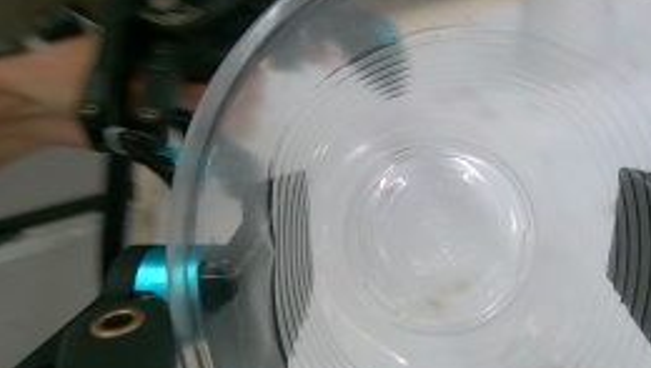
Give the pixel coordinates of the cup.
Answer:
[494,211]

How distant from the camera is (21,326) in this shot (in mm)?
1368

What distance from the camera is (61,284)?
1.457 metres

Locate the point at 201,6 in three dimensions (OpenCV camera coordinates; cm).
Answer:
(-5.7, -8.3, 26.5)

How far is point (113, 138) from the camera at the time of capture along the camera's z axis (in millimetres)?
248

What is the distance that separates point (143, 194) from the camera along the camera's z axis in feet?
1.309

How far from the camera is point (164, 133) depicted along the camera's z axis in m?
0.241

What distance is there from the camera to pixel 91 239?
5.179ft

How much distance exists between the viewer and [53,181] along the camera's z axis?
72.63 inches

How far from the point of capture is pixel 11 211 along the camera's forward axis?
5.769ft
